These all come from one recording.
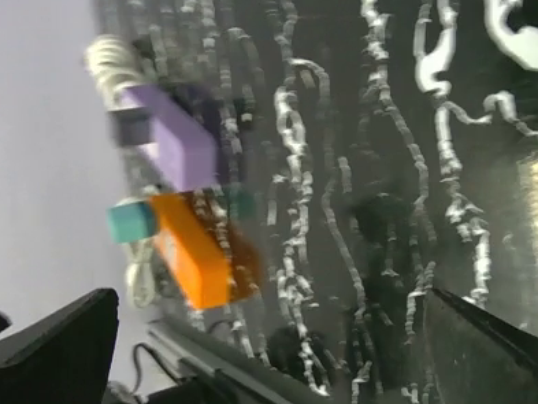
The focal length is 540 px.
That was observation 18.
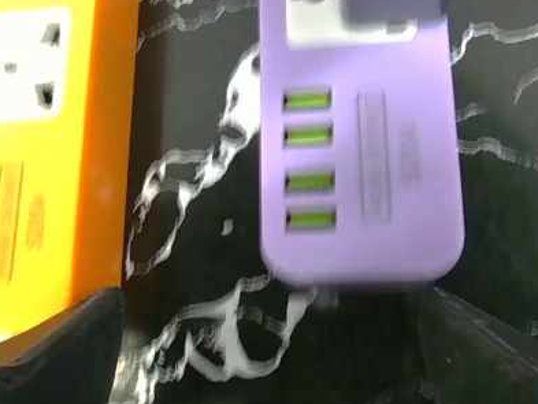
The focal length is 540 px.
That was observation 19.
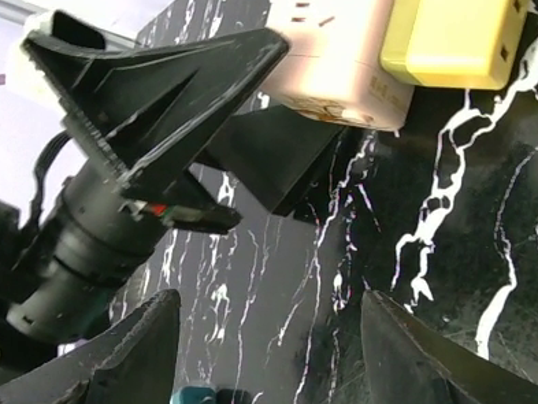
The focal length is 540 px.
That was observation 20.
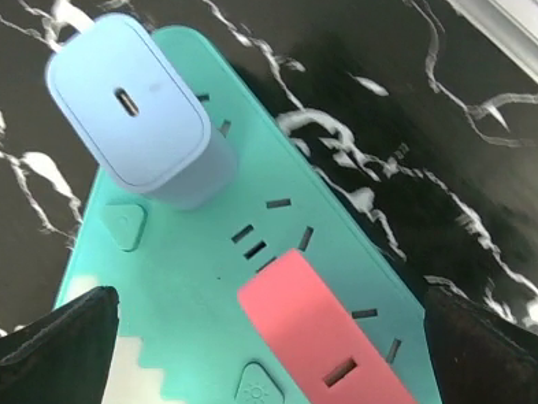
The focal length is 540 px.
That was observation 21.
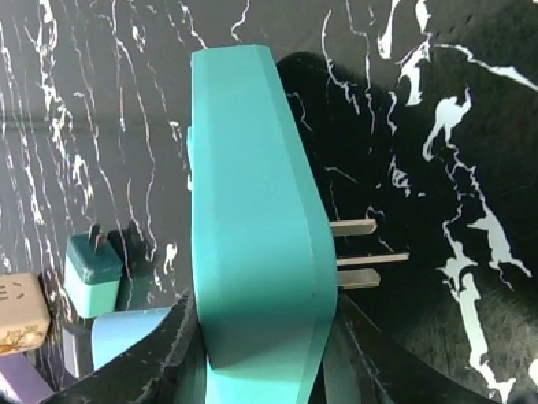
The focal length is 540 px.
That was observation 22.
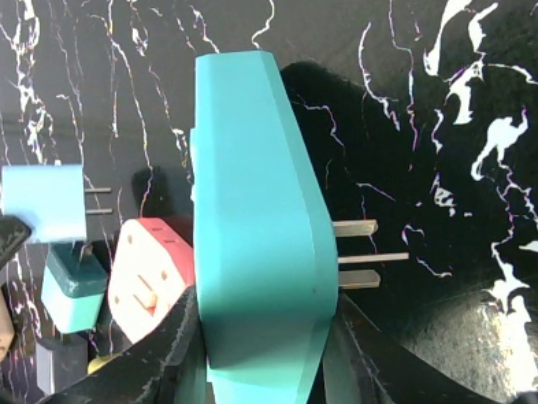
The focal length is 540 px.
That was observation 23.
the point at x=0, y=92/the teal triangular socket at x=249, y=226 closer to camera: the teal triangular socket at x=249, y=226
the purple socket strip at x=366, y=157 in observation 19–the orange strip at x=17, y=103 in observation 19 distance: 10.1 centimeters
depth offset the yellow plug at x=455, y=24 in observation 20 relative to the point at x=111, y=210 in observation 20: -7.0 centimeters
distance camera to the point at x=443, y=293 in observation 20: 20.9 centimeters
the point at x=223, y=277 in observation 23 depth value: 11.4 centimeters
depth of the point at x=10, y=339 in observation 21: 10.5 centimeters
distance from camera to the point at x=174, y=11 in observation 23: 28.0 centimeters
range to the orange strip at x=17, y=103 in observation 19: 15.6 centimeters
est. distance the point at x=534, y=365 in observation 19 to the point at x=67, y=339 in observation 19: 8.9 centimeters
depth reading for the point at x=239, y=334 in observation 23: 12.4 centimeters
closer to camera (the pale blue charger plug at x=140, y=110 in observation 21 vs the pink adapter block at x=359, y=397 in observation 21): the pink adapter block
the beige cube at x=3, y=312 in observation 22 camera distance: 48.9 centimeters
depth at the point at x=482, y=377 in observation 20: 8.3 centimeters
